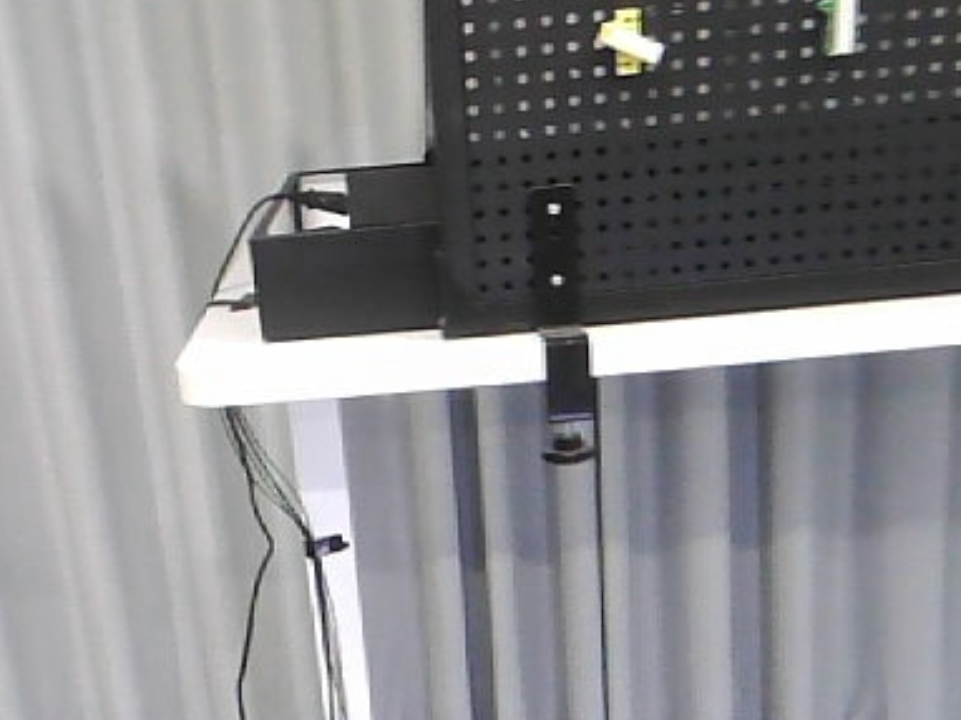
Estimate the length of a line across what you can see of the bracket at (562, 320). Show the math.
Real size ≈ 18.0 cm
Edge pixels: (552, 186), (573, 462)
Apparent size = sqrt((573 - 552)^2 + (462 - 186)^2) = 277 px
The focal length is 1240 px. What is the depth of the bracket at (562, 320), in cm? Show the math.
Distance from the camera = focal length * real size / apparent size = 1240 * 18.0 / 277 = 80.6 cm
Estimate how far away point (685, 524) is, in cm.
161.7
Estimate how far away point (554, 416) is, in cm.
81.0
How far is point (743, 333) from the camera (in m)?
0.809
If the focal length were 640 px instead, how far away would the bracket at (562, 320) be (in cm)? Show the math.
Distance from the camera = focal length * real size / apparent size = 640 * 18.0 / 277 = 41.6 cm
